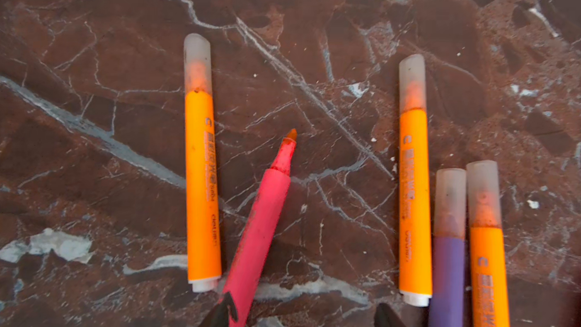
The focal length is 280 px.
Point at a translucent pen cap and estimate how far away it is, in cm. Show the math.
Pixel: (197, 44)
Opposite edges: (196, 33), (198, 91)
Size in the image = sqrt((198 - 196)**2 + (91 - 33)**2) = 58 px
Actual size ~ 3.5 cm
Depth = focal length * actual size / size in the image = 280 * 3.5 / 58 = 16.9 cm
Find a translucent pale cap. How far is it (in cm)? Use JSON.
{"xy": [481, 170], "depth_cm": 15.8}
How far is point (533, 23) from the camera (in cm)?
20.4
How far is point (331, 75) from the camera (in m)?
0.181
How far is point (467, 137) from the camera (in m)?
0.176
